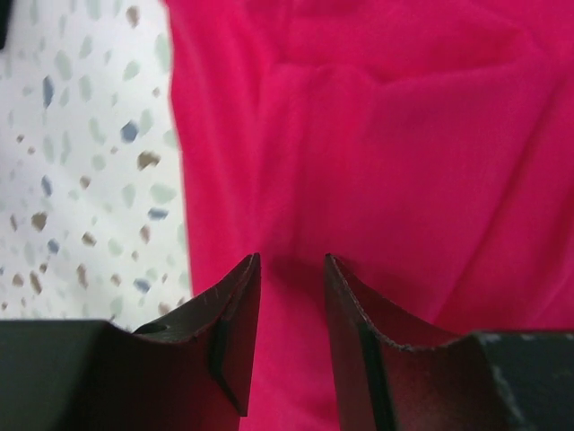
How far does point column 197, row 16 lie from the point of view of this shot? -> 16.7 cm
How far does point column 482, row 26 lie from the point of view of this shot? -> 11.4 cm
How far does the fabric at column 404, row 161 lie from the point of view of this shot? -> 13.0 cm
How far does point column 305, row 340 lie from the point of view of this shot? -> 16.4 cm
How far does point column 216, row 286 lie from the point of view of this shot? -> 10.5 cm
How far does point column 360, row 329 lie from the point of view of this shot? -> 7.3 cm
